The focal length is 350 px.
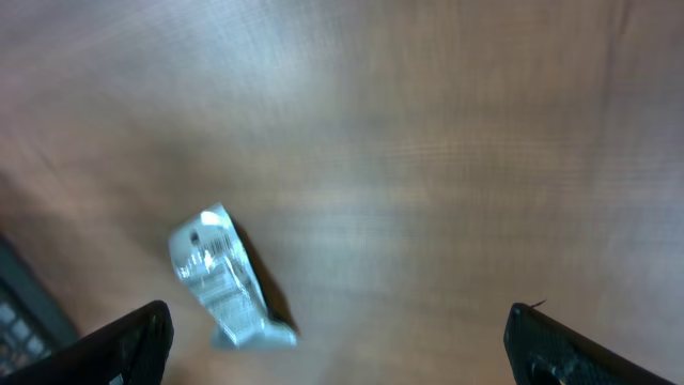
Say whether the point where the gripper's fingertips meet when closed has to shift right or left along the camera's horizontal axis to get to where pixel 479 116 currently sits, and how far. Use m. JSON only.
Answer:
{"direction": "right", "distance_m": 0.066}

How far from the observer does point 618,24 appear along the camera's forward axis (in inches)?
4.95

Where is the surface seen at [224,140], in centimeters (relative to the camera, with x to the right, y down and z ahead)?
(-7.5, -3.4, 23.0)

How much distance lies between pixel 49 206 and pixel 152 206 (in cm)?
17.9

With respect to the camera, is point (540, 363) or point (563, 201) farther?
point (563, 201)

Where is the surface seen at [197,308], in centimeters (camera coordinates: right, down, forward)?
(-15.0, 12.4, 36.6)

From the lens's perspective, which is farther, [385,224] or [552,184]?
[385,224]

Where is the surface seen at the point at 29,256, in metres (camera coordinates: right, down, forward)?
(-0.438, 0.091, 0.486)

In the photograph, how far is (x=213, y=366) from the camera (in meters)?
0.43

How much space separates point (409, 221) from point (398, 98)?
0.07m

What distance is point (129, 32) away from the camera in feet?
0.71

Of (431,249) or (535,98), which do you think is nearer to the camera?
(535,98)

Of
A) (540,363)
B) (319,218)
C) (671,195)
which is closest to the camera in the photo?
(540,363)

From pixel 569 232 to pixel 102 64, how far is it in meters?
0.31

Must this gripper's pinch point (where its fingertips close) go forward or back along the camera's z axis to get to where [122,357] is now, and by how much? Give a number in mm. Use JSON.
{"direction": "back", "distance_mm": 21}

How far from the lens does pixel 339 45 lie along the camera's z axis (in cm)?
16.9

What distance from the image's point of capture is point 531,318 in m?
0.08

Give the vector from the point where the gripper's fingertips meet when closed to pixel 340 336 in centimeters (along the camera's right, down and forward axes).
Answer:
(0.2, 8.6, 19.5)

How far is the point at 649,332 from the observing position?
0.18 meters

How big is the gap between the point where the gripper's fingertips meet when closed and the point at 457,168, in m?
0.11

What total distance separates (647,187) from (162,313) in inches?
7.54

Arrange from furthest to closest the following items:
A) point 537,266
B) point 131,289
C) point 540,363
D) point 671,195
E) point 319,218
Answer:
point 131,289, point 319,218, point 537,266, point 671,195, point 540,363

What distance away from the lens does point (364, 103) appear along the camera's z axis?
17.9 centimetres

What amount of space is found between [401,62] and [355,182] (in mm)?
73

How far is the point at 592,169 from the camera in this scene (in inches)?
6.02

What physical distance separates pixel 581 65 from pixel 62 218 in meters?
0.48

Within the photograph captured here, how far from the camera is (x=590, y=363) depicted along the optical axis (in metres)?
0.06
